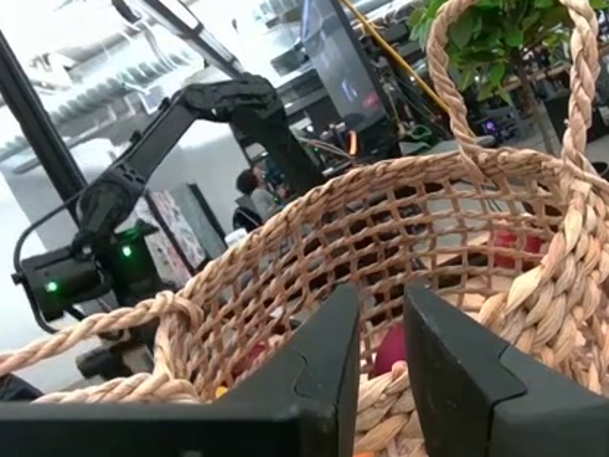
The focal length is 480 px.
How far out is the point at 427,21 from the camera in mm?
555

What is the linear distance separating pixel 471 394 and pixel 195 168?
5.41 metres

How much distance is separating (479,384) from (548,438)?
0.052 feet

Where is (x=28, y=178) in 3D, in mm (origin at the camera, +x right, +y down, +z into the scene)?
(-2883, -527, 5126)

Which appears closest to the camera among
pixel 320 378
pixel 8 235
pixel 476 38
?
pixel 320 378

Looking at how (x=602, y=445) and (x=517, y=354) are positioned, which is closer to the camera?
(x=602, y=445)

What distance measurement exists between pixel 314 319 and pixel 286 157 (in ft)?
2.17

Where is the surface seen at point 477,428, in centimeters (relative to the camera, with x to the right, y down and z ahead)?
(2.3, 2.7, 6.2)

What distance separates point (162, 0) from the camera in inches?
115.10

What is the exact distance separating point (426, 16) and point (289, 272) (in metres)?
0.38

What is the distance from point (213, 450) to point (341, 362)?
0.113 feet

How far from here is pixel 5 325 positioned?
16.290ft

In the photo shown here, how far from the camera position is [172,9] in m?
3.07

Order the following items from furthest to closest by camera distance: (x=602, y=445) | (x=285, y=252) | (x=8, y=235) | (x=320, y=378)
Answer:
(x=8, y=235), (x=285, y=252), (x=320, y=378), (x=602, y=445)

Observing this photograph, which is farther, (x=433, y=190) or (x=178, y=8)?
(x=178, y=8)

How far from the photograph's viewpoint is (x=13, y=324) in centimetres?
498.7

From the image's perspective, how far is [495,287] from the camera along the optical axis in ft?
1.22

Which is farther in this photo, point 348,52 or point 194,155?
point 194,155

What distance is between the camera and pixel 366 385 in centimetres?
15.3

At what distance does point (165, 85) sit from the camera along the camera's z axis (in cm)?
496.1

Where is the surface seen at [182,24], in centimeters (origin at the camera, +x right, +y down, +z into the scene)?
(-83.8, -141.9, 330.1)

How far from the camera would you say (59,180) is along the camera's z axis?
2.372 ft

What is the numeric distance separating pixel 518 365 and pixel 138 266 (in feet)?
1.95
